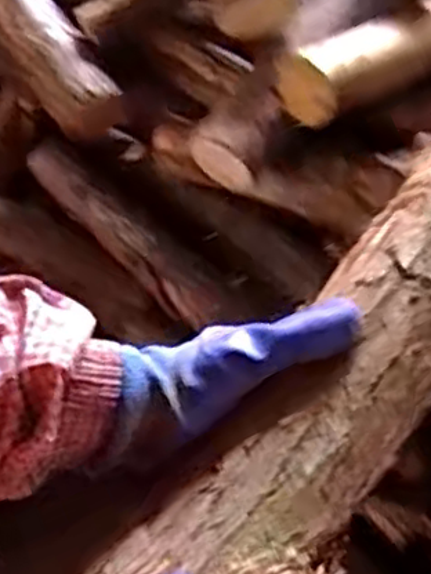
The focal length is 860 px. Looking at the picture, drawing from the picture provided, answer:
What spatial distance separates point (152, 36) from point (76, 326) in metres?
0.770

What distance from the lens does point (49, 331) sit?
0.414 metres

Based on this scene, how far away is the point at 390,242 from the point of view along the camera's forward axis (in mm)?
493

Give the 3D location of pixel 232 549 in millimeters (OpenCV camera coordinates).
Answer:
(8, 123, 410)

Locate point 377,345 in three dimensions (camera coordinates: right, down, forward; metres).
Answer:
(0.084, 0.030, 0.459)

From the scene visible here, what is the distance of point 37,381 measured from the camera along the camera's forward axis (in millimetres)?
397

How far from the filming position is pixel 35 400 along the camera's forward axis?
0.399 meters

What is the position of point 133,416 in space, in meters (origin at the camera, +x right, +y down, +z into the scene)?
(-0.042, 0.065, 0.435)

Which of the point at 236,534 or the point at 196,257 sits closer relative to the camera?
the point at 236,534

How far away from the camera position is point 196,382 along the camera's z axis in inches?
17.20

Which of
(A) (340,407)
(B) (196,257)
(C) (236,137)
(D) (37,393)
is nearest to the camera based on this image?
(D) (37,393)

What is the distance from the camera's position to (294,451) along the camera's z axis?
43.2 centimetres

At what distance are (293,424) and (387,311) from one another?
3.26 inches

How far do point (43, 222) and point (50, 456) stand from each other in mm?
804

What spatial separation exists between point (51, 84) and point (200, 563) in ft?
2.733

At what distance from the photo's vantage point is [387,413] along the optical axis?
0.459m

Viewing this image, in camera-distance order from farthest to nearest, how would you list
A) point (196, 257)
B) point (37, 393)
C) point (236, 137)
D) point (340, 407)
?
point (196, 257) > point (236, 137) > point (340, 407) > point (37, 393)

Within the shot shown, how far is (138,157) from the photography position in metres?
1.249

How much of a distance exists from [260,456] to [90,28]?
0.819m

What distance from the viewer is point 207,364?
17.24 inches

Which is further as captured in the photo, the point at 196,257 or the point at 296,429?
the point at 196,257

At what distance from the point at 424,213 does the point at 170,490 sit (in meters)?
0.212

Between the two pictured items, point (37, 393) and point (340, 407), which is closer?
point (37, 393)
